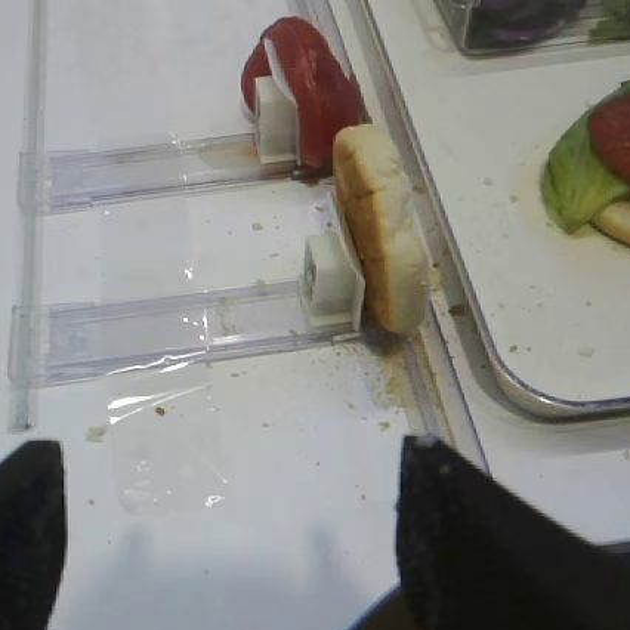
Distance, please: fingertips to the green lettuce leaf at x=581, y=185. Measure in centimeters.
28.9 cm.
